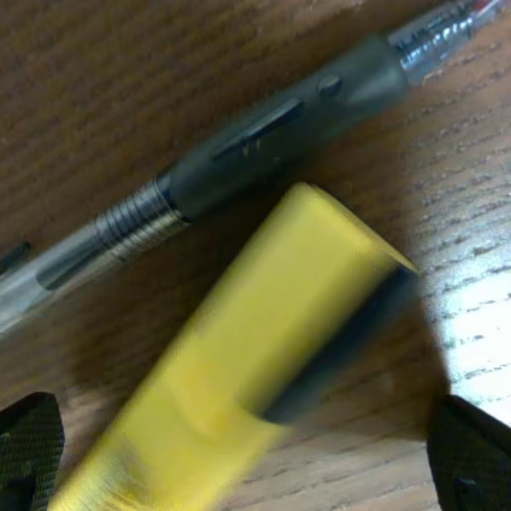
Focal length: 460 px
Does the end effector have to travel left to line up with the yellow marker at (318,278)? Yes or no?
=> No.
Vertically, in the tool's frame, how far is it from the tool tip's line to the yellow marker at (318,278)? I need it in inches. Leave out the unit. Positive means up.
=> +1.5
